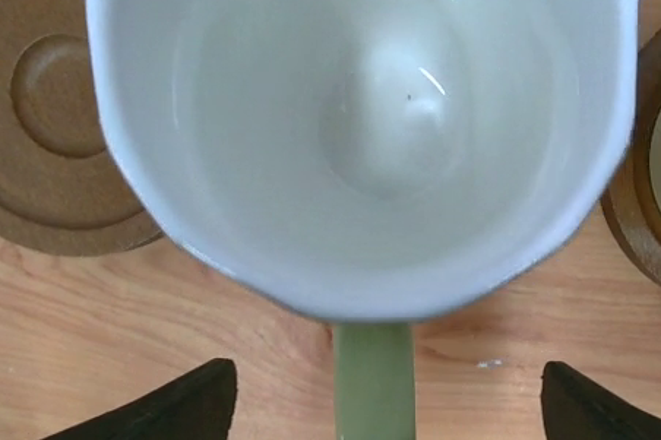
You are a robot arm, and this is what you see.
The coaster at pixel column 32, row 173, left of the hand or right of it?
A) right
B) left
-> B
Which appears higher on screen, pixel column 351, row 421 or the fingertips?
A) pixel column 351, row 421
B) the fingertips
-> B
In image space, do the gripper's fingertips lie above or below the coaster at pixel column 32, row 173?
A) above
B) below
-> B
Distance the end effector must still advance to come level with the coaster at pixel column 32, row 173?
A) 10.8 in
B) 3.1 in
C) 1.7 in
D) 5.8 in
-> B
